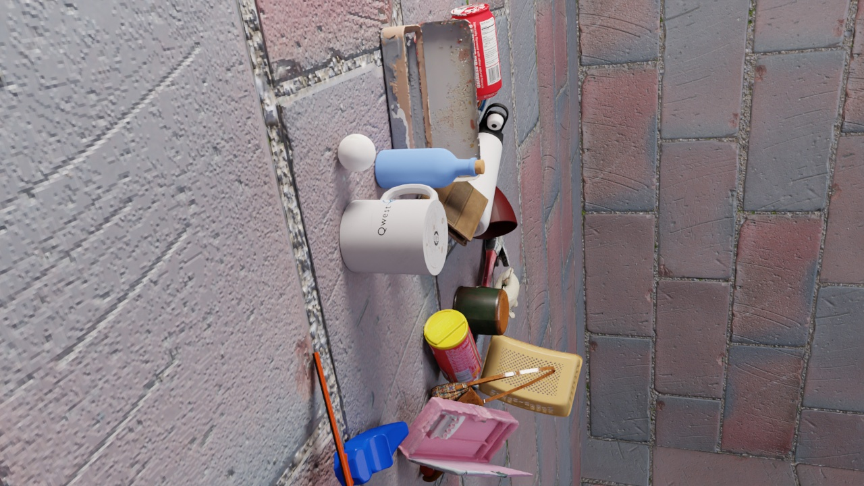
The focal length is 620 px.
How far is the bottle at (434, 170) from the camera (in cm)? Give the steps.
Endpoints: (374, 169), (481, 170)
Physical size ≈ 13.0 cm
Size in the image = sqrt((481 - 374)^2 + (170 - 169)^2) = 107 px
Depth = focal length * physical size / size in the image = 620 * 13.0 / 107 = 75.3 cm
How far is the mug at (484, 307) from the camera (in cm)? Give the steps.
Endpoints: (452, 308), (509, 308)
Physical size ≈ 10.1 cm
Size in the image = 509 - 452 = 57 px
Depth = focal length * physical size / size in the image = 620 * 10.1 / 57 = 109.9 cm
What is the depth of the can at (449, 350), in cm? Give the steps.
Endpoints: (438, 310), (465, 382)
Physical size ≈ 11.8 cm
Size in the image = sqrt((465 - 438)^2 + (382 - 310)^2) = 77 px
Depth = focal length * physical size / size in the image = 620 * 11.8 / 77 = 95.0 cm
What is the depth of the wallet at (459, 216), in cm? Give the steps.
Endpoints: (452, 182), (471, 240)
Physical size ≈ 9.1 cm
Size in the image = sqrt((471 - 452)^2 + (240 - 182)^2) = 61 px
Depth = focal length * physical size / size in the image = 620 * 9.1 / 61 = 92.5 cm
